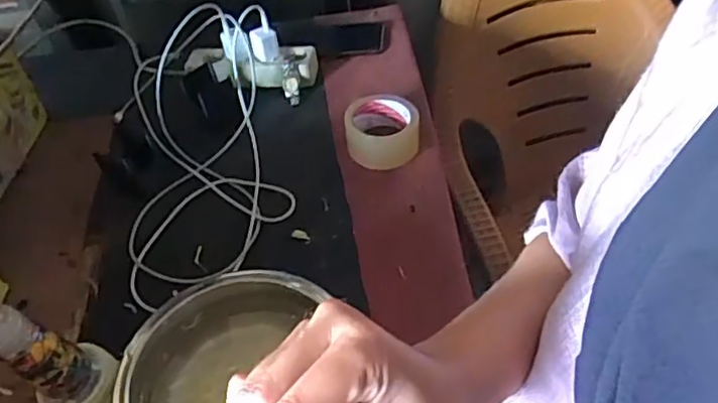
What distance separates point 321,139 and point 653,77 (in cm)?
62.6

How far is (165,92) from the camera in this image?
0.882 m

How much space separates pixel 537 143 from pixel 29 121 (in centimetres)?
94.1

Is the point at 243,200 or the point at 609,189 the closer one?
the point at 609,189

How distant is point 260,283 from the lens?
2.193 feet

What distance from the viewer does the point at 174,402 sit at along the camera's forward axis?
60.7 cm

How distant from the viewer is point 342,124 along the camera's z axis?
0.907 m

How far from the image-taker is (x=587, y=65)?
4.298 ft

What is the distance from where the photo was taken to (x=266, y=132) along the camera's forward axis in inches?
35.23

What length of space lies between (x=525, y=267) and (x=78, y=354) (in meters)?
0.442

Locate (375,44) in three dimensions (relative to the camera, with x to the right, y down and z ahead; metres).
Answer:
(0.027, -0.255, 1.033)

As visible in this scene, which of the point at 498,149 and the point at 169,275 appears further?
the point at 498,149

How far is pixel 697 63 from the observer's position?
27.4 centimetres

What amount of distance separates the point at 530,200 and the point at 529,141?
0.408 feet

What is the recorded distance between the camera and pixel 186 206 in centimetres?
83.2

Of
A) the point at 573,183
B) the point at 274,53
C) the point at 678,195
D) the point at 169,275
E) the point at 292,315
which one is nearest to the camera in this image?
the point at 678,195

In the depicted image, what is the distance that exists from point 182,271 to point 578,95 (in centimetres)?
92.5

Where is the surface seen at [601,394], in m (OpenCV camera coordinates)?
(0.096, 0.076, 0.251)

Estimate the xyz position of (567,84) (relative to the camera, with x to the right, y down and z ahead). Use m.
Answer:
(0.431, -0.243, 1.313)

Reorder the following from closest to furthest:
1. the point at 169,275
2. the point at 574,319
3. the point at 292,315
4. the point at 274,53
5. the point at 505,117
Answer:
the point at 574,319 < the point at 292,315 < the point at 169,275 < the point at 274,53 < the point at 505,117

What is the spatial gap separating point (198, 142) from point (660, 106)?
0.685 m

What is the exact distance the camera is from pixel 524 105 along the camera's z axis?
4.254ft

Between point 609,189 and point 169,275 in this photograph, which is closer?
point 609,189
